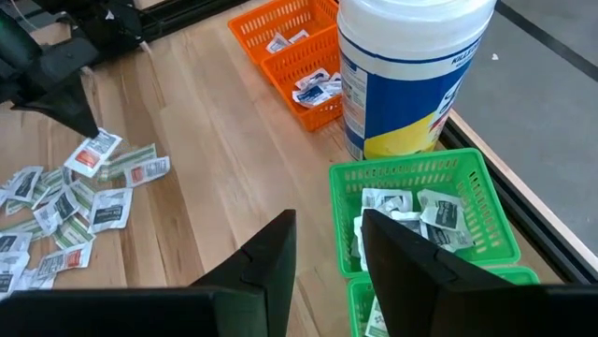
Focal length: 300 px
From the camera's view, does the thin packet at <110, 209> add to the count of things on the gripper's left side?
Yes

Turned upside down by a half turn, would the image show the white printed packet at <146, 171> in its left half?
No

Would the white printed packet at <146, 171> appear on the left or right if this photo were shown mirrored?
Right

